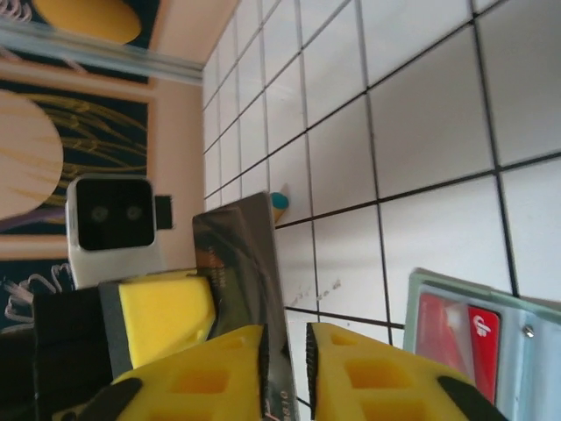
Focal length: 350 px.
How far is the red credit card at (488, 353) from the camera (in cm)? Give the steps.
Actual span: about 1.4 cm
Edge pixels: (473, 355), (498, 353)
Span in the image = sqrt((498 - 473)^2 + (355 - 353)^2) = 25 px
Depth = focal length * actual span / span in the image = 350 * 1.4 / 25 = 19.6 cm
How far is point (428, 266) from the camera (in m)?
0.245
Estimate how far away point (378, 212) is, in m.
0.290
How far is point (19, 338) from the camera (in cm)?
20.9
